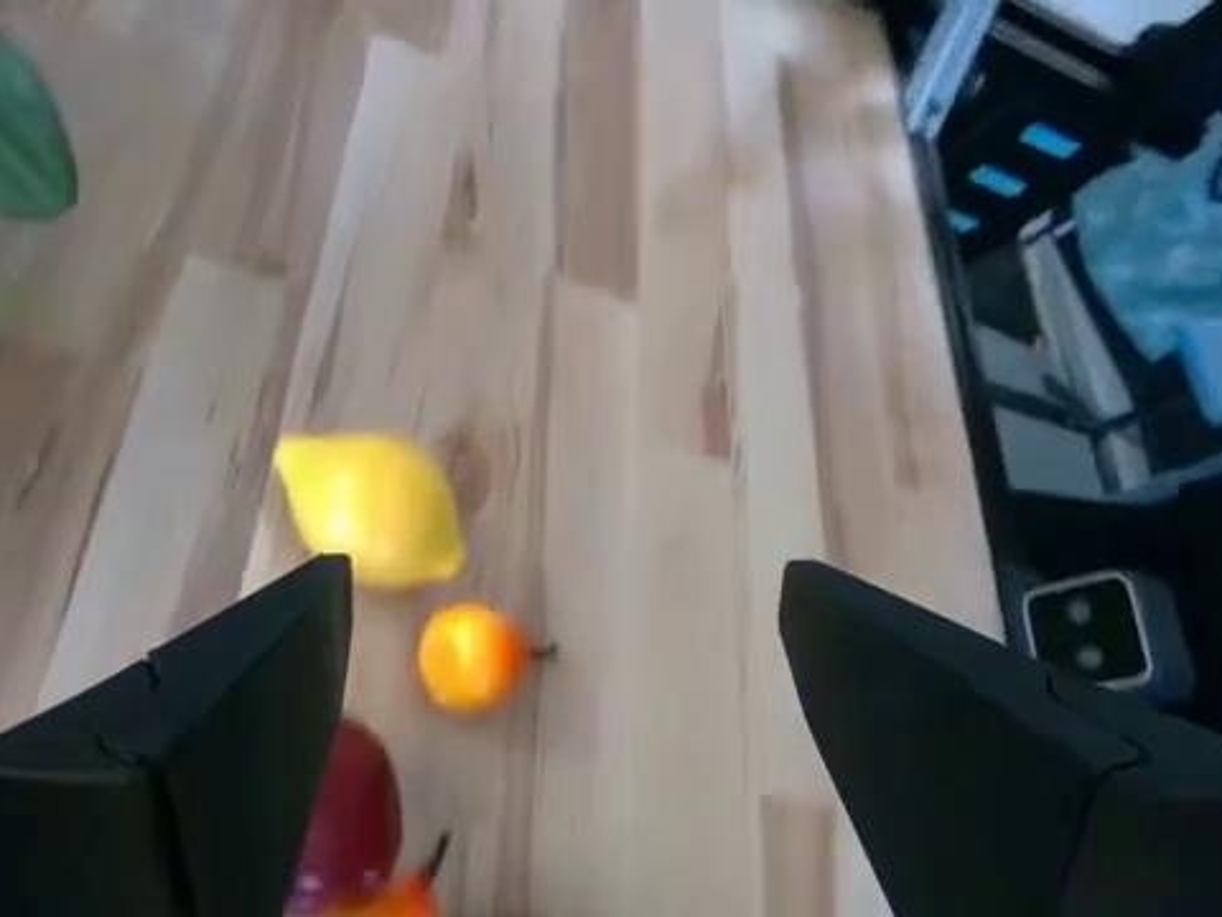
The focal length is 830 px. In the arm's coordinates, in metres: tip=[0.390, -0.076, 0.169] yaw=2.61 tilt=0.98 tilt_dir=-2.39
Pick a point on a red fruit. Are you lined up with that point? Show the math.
Red fruit: pixel (352, 839)
Spot straight below the gripper: (356, 777)
Offset right in the image ≈ 0.000 m
Offset up in the image ≈ -0.013 m
Image right, in the arm's axes = (cos(yaw), sin(yaw)) = (cos(2.61), sin(2.61)) = (-0.862, 0.507)
Image up, in the arm's axes = (-sin(yaw), cos(yaw)) = (-0.507, -0.862)
Move = offset right × image right + offset up × image up = 0.000 × (-0.862, 0.507) + (-0.013) × (-0.507, -0.862) = (0.007, 0.011) m
New position = tip + move = (0.390, -0.076) + (0.007, 0.011) = (0.397, -0.065) m
Length of the move = √(0.007² + 0.011²) = 0.013 m
Lined up (within 0.02 m)? 0.013 < 0.02, so yes
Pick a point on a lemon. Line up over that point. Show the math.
Lemon: pixel (365, 482)
Spot straight below the gripper: (356, 777)
Offset right in the image ≈ -0.005 m
Offset up in the image ≈ 0.079 m
Image right, in the arm's axes = (cos(yaw), sin(yaw)) = (cos(2.61), sin(2.61)) = (-0.862, 0.507)
Image up, in the arm's axes = (-sin(yaw), cos(yaw)) = (-0.507, -0.862)
Move = offset right × image right + offset up × image up = -0.005 × (-0.862, 0.507) + 0.079 × (-0.507, -0.862) = (-0.036, -0.071) m
New position = tip + move = (0.390, -0.076) + (-0.036, -0.071) = (0.354, -0.147) m
Length of the move = √((-0.036)² + (-0.071)²) = 0.080 m
Already lined up (within 0.02 m)? 0.080 ≥ 0.02, so no
